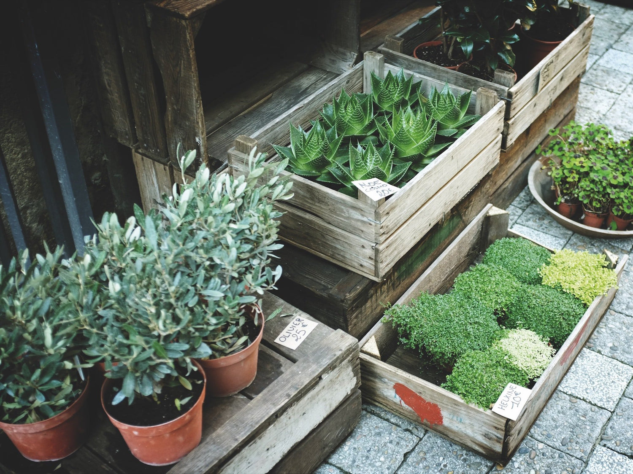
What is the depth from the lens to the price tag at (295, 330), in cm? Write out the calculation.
Edges: (273, 341), (318, 322)
Actual span across the line of sight ~ 20.4 cm
Apparent span = sqrt((318 - 273)**2 + (341 - 322)**2) = 49 px
Focal length ~ 630 px
Depth = focal length * actual span / apparent span = 630 * 20.4 / 49 = 262.3 cm
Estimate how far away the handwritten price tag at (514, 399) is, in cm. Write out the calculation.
Edges: (519, 385), (502, 416)
Actual span across the line of sight ~ 14.2 cm
Apparent span = sqrt((519 - 502)**2 + (416 - 385)**2) = 35 px
Depth = focal length * actual span / apparent span = 630 * 14.2 / 35 = 255.6 cm
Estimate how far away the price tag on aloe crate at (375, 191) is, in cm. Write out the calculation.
Edges: (351, 182), (399, 189)
Actual span across the line of sight ~ 20.6 cm
Apparent span = sqrt((399 - 351)**2 + (189 - 182)**2) = 49 px
Depth = focal length * actual span / apparent span = 630 * 20.6 / 49 = 264.9 cm
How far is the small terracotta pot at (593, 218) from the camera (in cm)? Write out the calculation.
Edges: (583, 210), (607, 215)
Actual span across the line of sight ~ 14.6 cm
Apparent span = sqrt((607 - 583)**2 + (215 - 210)**2) = 25 px
Depth = focal length * actual span / apparent span = 630 * 14.6 / 25 = 367.9 cm
